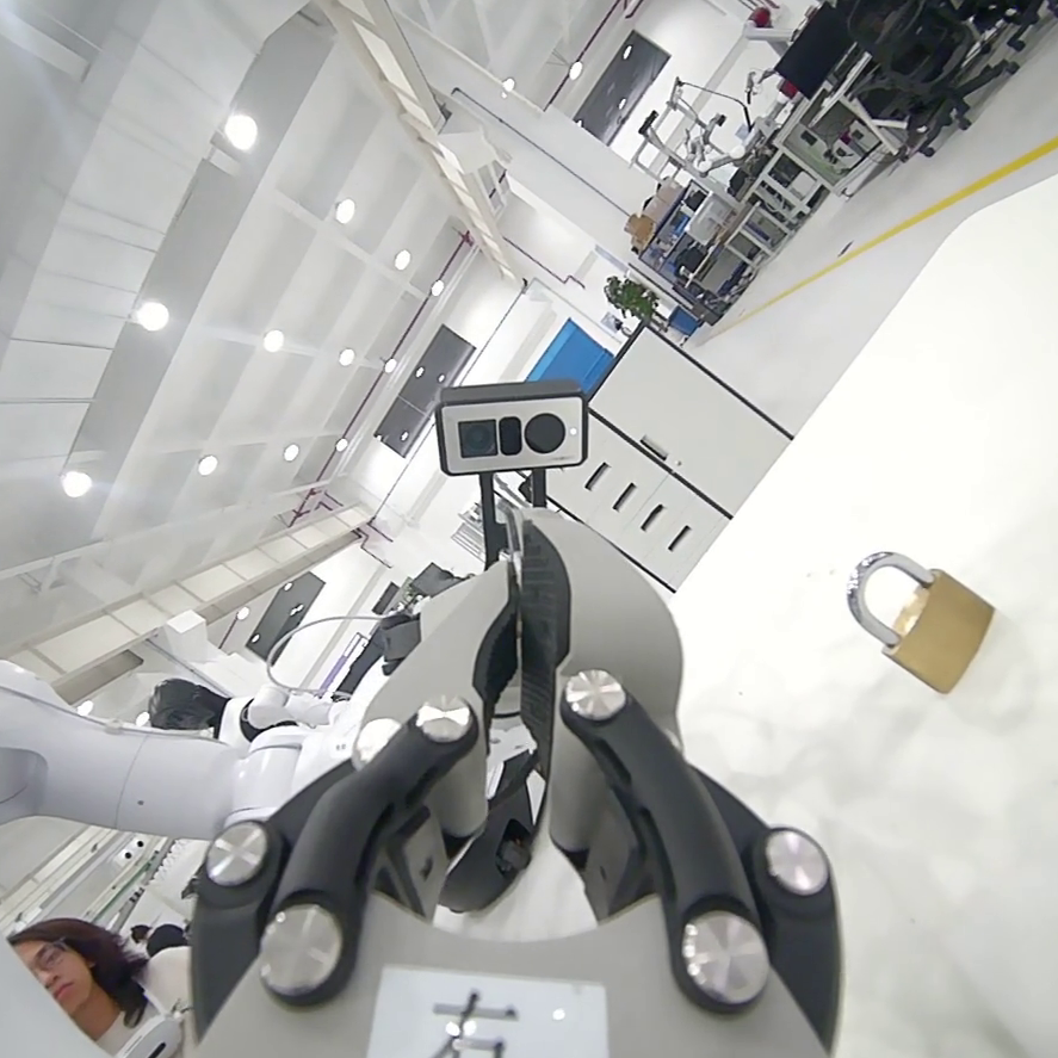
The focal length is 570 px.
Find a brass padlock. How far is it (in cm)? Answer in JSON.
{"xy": [935, 637], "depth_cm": 23.9}
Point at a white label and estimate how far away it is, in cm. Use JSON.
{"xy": [458, 1044], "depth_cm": 5.0}
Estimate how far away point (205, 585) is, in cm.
601.4
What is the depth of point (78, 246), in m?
3.228
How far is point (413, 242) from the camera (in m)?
6.427
